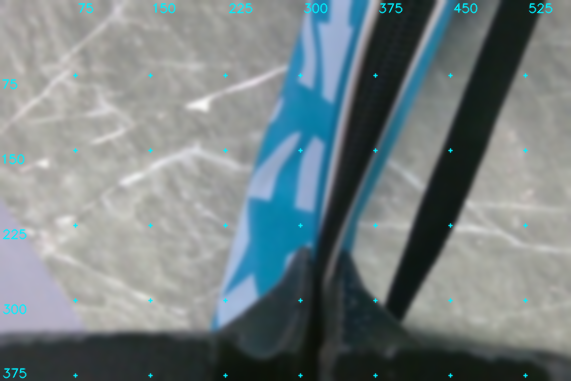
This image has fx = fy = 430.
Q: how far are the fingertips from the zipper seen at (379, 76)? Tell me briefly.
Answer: Close to 7.1 cm.
